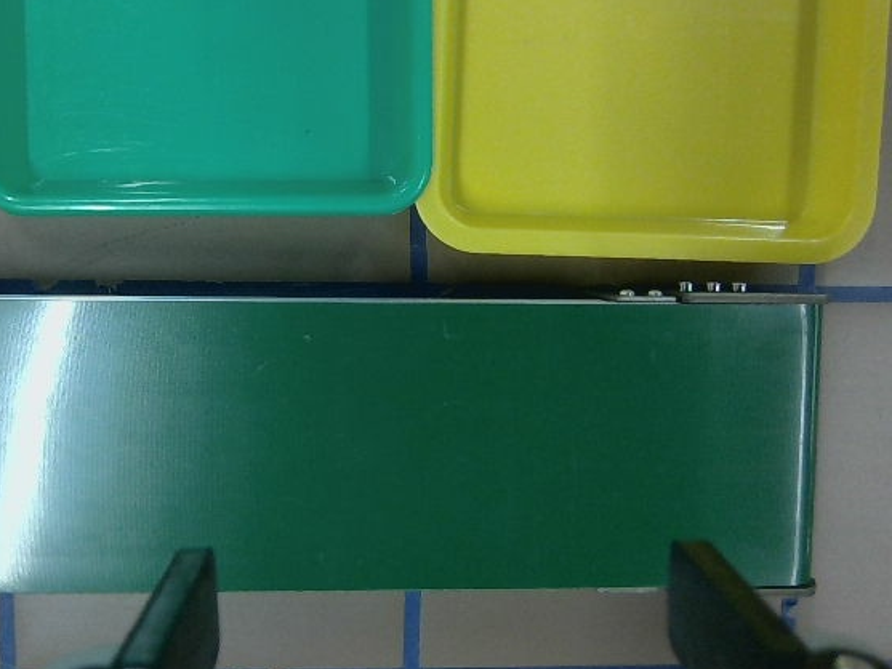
the green tray @ [178, 60] from gripper fingertips = 13.6 inches
